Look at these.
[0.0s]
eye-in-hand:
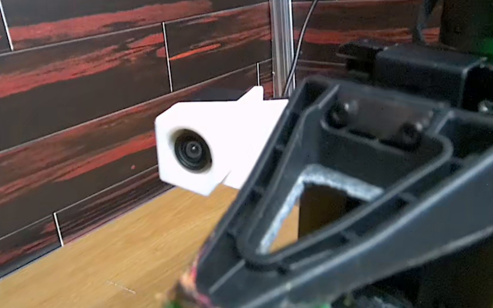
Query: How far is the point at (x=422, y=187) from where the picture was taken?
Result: About 9.3 centimeters from the camera.
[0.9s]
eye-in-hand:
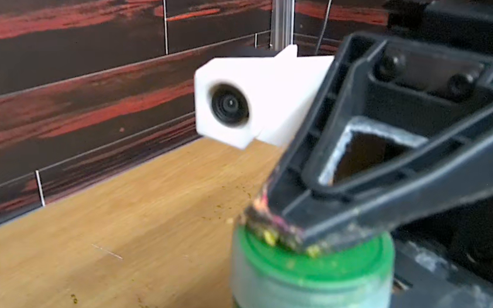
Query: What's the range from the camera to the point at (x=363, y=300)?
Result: 7.9 centimeters.
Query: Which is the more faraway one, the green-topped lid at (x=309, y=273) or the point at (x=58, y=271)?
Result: Looks like the point at (x=58, y=271).
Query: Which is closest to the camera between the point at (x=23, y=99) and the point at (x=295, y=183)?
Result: Pretty sure it's the point at (x=295, y=183).
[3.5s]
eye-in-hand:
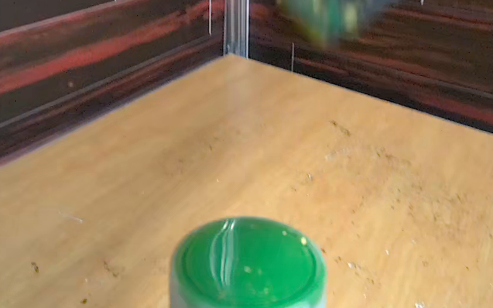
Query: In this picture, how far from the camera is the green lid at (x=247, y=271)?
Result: Depth: 8.0 centimeters.
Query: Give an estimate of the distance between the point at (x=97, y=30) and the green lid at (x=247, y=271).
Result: About 56.9 centimeters apart.
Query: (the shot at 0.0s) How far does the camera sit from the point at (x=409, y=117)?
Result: It's 10.8 centimeters away.
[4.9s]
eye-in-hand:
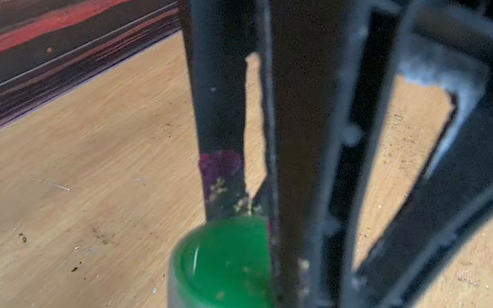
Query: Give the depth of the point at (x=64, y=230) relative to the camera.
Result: The depth is 37.8 centimeters.
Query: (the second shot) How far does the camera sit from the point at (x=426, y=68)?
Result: The point at (x=426, y=68) sits about 11.7 centimeters away.
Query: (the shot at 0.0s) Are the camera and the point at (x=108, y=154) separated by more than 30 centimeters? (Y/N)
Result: Y
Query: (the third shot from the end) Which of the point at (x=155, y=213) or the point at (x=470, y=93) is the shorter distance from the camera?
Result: The point at (x=470, y=93) is nearer.
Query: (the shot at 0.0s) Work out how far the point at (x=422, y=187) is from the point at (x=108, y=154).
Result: Around 57.1 centimeters, point to point.
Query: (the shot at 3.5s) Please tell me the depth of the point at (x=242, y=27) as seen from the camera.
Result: Close to 80.9 centimeters.
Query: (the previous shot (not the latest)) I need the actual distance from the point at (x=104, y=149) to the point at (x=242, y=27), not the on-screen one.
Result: That's roughly 41.0 centimeters.
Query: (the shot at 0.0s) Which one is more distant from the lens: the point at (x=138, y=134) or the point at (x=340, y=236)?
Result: Looks like the point at (x=138, y=134).
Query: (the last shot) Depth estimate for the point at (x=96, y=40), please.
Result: Its depth is about 59.7 centimeters.
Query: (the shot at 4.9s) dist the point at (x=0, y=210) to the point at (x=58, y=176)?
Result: About 6.1 centimeters.
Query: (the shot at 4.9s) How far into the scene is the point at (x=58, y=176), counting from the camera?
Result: Roughly 43.0 centimeters from the viewpoint.
